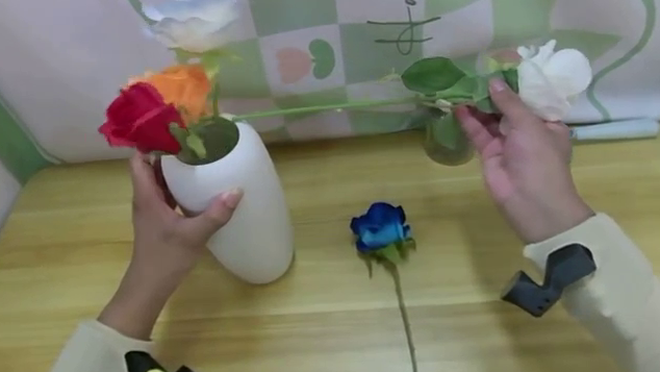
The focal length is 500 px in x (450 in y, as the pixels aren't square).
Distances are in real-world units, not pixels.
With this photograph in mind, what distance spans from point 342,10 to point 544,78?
0.651 feet

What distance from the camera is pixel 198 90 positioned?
38.6cm

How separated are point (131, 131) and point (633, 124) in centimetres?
61.3

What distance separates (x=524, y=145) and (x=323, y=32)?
23.2 cm

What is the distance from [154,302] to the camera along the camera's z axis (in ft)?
1.35

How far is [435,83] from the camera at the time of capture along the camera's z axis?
16.83 inches

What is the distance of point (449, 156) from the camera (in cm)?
66.3

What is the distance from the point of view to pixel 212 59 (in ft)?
1.26

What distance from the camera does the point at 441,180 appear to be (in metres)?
0.65

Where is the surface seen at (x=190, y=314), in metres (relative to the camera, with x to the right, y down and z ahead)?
(-0.153, 0.154, 0.565)

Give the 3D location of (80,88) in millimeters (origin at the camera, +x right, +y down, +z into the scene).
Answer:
(-269, -114, 507)

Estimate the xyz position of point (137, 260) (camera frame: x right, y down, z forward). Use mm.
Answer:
(-159, 68, 414)

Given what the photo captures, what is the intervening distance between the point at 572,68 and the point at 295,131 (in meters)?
0.35

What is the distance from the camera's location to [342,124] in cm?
68.2

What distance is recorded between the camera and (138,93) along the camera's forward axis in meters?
0.32

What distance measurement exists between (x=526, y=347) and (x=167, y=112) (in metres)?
0.41

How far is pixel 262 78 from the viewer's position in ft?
1.75
